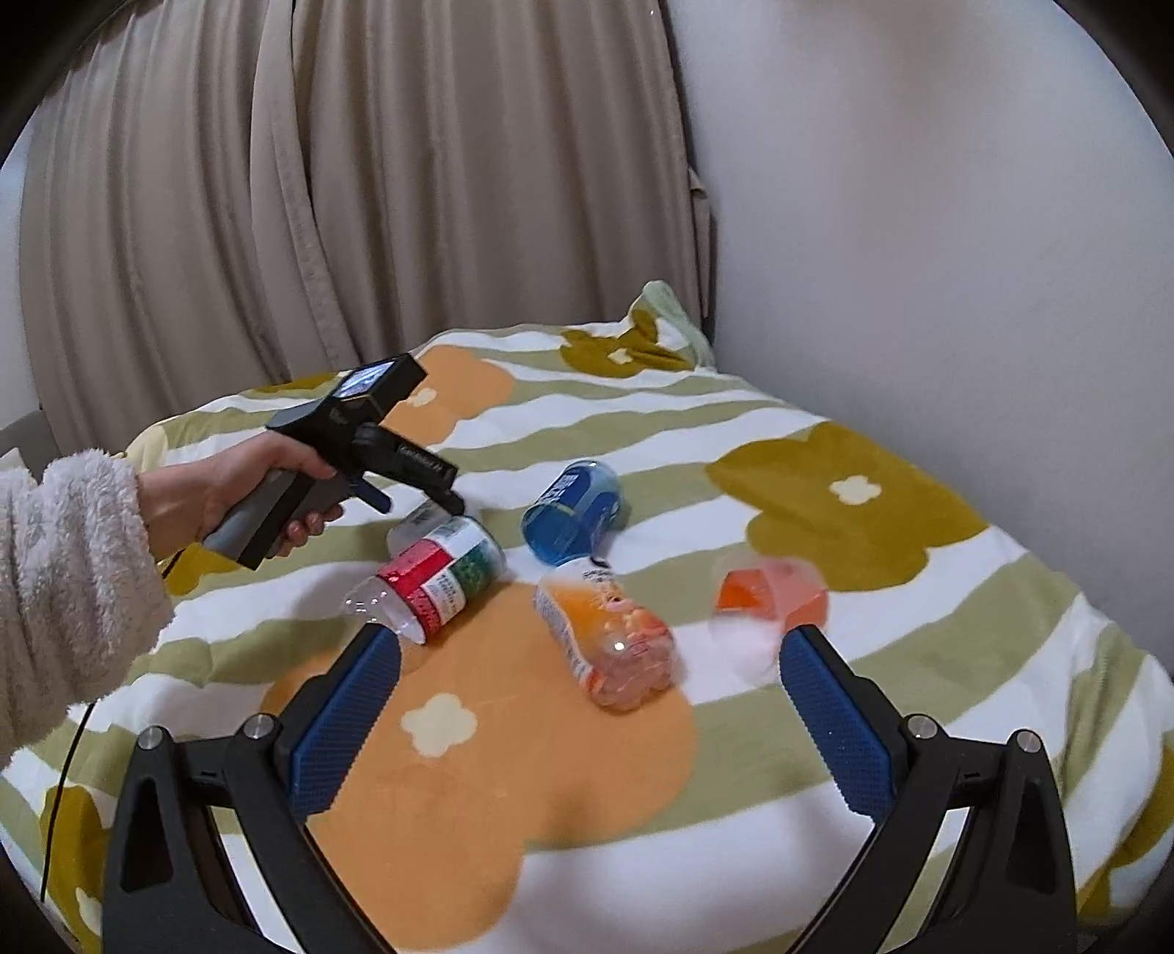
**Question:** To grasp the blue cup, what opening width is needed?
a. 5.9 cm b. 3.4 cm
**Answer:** a. 5.9 cm

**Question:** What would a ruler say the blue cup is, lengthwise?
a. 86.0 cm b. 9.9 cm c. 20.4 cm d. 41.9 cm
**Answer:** b. 9.9 cm

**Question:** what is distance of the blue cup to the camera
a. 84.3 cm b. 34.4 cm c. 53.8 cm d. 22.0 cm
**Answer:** b. 34.4 cm

